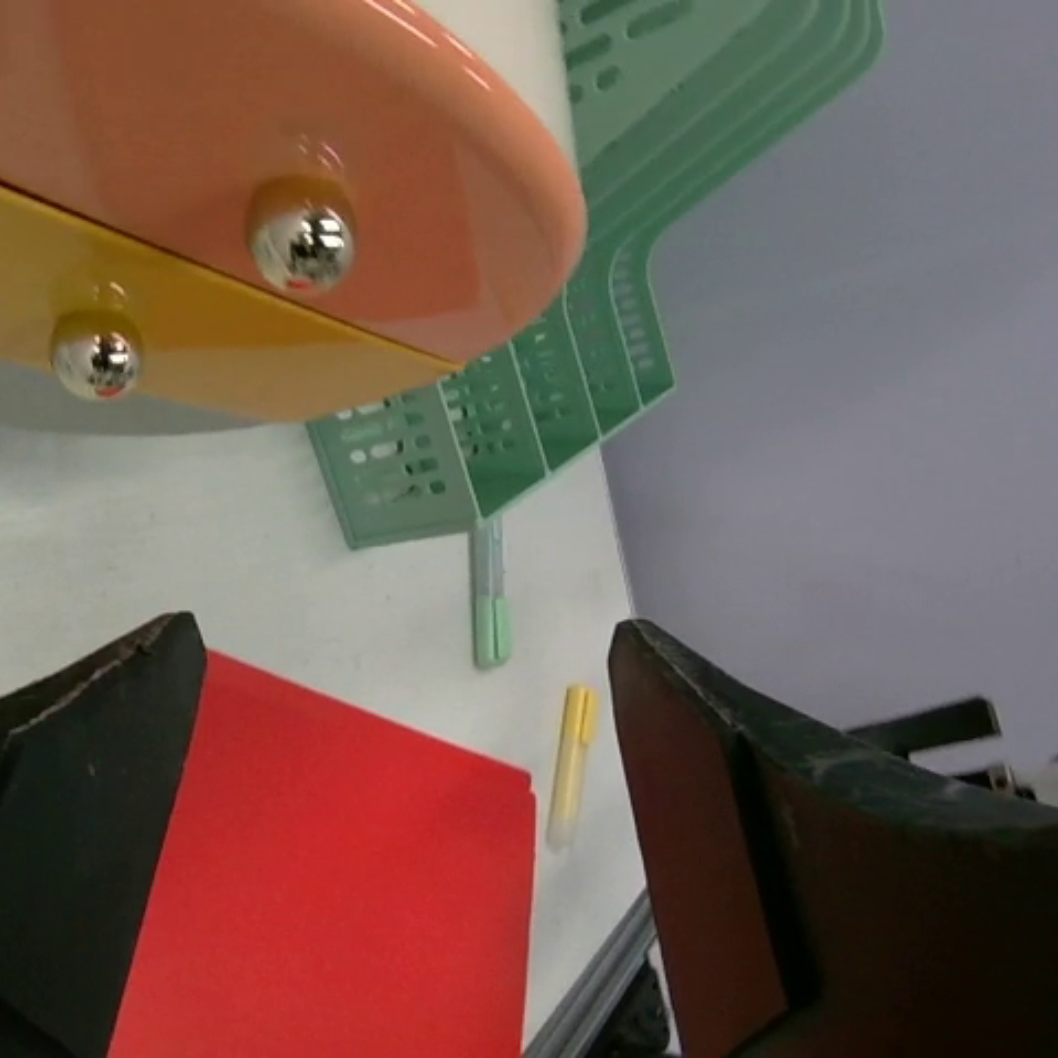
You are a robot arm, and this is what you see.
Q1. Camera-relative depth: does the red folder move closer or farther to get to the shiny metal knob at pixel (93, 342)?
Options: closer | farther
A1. closer

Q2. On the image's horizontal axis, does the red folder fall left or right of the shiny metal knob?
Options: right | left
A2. right

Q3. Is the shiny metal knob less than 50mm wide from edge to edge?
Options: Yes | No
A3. Yes

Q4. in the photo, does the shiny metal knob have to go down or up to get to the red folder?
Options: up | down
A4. down

